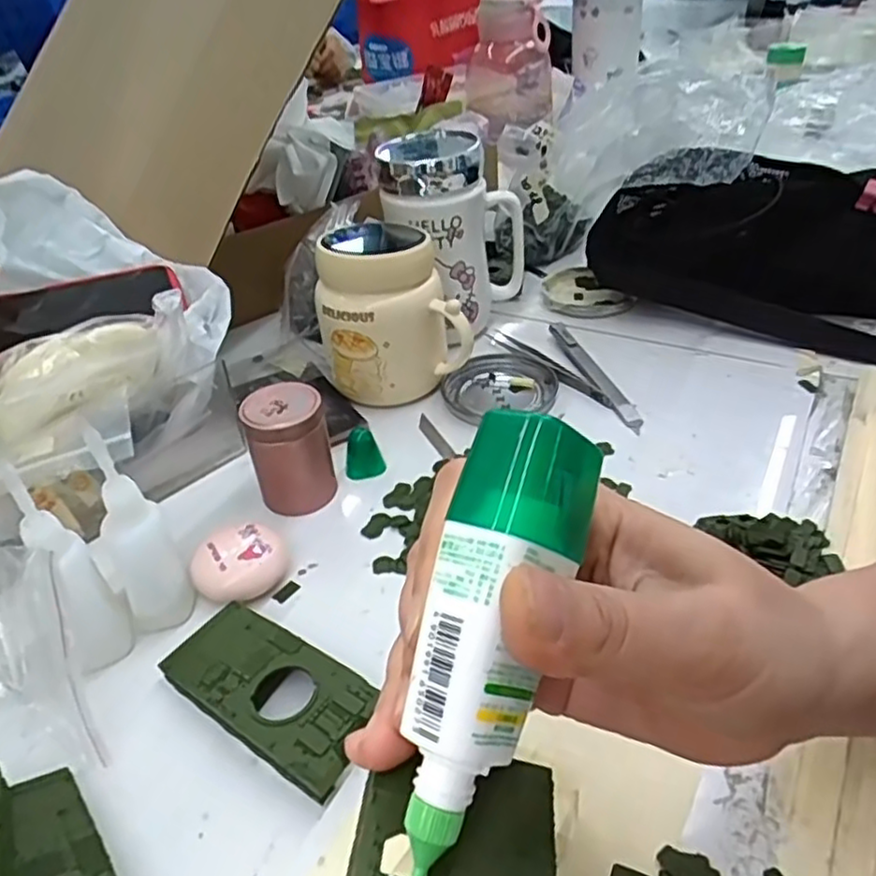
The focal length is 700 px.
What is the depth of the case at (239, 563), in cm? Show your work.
Edges: (189, 565), (288, 565)
True size parallel to the image plane ≈ 5.1 cm
Size in the image = 288 − 189 = 99 px
Distance from the camera = focal length × true size ÷ size in the image = 700 × 5.1 ÷ 99 = 36.1 cm
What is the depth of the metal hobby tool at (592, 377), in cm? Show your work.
Edges: (550, 324), (640, 427)
True size parallel to the image plane ≈ 9.8 cm
Size in the image = √((640 − 550)² + (427 − 324)²) = 137 px
Distance from the camera = focal length × true size ÷ size in the image = 700 × 9.8 ÷ 137 = 50.1 cm
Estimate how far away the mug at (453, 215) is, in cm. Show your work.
Edges: (393, 138), (518, 294)
True size parallel to the image plane ≈ 15.0 cm
Size in the image = √((518 − 393)² + (294 − 138)²) = 200 px
Distance from the camera = focal length × true size ÷ size in the image = 700 × 15.0 ÷ 200 = 52.5 cm
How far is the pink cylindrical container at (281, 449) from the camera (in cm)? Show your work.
Edges: (272, 383), (311, 513)
True size parallel to the image plane ≈ 7.8 cm
Size in the image = √((311 − 272)² + (513 − 383)²) = 136 px
Distance from the camera = focal length × true size ÷ size in the image = 700 × 7.8 ÷ 136 = 40.1 cm
